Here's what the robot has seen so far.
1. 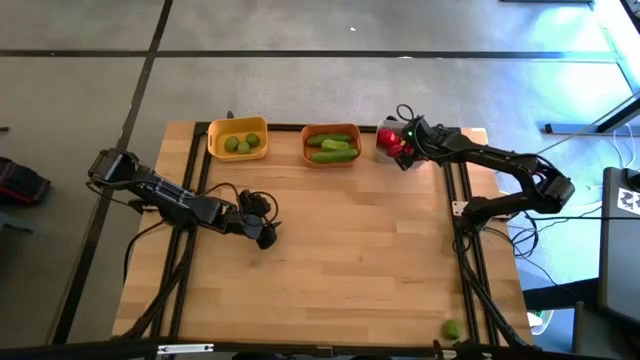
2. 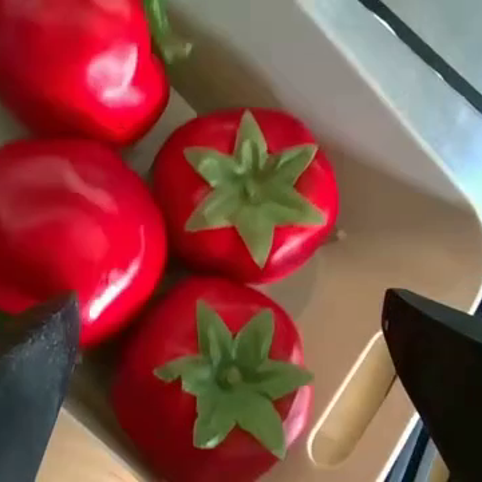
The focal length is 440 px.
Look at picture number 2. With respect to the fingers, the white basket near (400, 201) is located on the right.
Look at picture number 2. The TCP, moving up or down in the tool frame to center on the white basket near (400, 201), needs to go 0.9 centimeters up.
